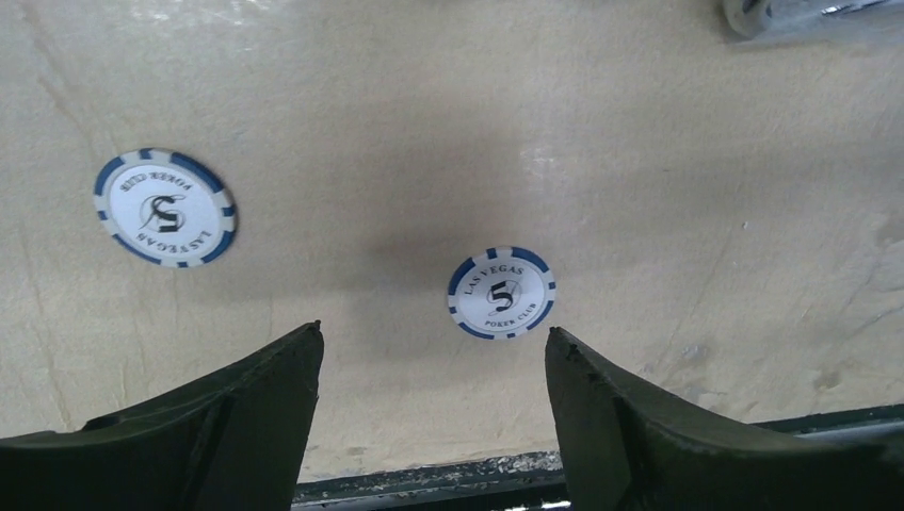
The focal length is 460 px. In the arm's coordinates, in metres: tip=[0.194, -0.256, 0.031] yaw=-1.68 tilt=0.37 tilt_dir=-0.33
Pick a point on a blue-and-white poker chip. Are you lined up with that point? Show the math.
Blue-and-white poker chip: at (501, 294)
Spot straight below the gripper: (431, 295)
Offset right in the picture ≈ 0.025 m
Offset up in the picture ≈ 0.000 m
Picture right, in the arm's axes = (cos(yaw), sin(yaw)) = (cos(-1.68), sin(-1.68)) = (-0.109, -0.994)
Picture up, in the arm's axes = (-sin(yaw), cos(yaw)) = (0.994, -0.109)
Move = offset right × picture right + offset up × picture up = 0.025 × (-0.109, -0.994) + 0.000 × (0.994, -0.109) = (-0.003, -0.025) m
Goal = tip + move = (0.194, -0.256) + (-0.003, -0.025) = (0.191, -0.281) m
Distance to move = √((-0.003)² + (-0.025)²) = 0.025 m
Lined up (within 0.02 m)? 0.025 ≥ 0.02, so no
